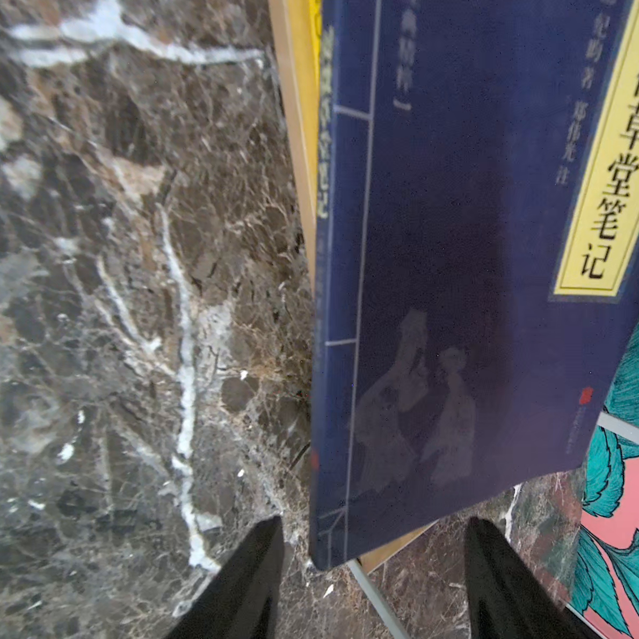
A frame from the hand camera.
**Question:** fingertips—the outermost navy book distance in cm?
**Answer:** About 11.1 centimetres from the outermost navy book.

